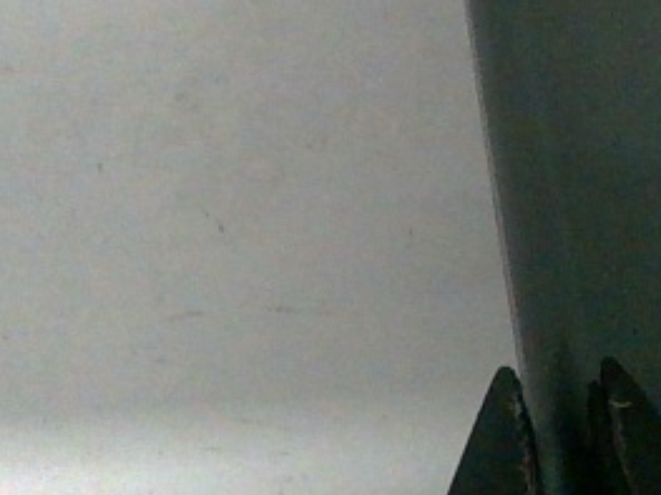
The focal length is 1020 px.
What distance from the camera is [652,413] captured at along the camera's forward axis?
0.278ft

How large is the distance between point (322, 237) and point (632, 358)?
4.17 inches

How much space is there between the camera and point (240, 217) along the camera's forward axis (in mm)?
209

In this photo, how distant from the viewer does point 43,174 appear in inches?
8.59

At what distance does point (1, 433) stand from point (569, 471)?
123mm

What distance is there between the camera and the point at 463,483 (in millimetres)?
80

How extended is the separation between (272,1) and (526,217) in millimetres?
152

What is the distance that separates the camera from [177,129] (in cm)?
22.4

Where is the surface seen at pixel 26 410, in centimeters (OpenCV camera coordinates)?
(-5.3, 2.8, 18.7)

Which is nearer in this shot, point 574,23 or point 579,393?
point 579,393

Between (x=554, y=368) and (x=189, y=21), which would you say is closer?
(x=554, y=368)

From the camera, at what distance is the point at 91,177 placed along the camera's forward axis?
21.7 cm

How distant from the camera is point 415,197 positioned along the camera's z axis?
8.27 inches

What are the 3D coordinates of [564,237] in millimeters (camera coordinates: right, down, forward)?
(26, -1, 113)

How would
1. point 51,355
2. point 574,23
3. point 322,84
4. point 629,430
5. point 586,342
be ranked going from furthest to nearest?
point 322,84 → point 51,355 → point 574,23 → point 586,342 → point 629,430

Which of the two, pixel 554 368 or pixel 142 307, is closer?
pixel 554 368

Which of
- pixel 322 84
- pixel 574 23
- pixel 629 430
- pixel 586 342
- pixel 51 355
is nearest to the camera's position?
pixel 629 430

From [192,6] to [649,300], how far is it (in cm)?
16.8

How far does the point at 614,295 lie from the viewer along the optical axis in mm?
110

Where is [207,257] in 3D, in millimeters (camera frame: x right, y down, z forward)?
(-24, 2, 203)

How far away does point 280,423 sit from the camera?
0.598 ft

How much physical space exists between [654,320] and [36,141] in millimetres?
155

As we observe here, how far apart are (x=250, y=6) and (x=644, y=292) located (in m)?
0.16
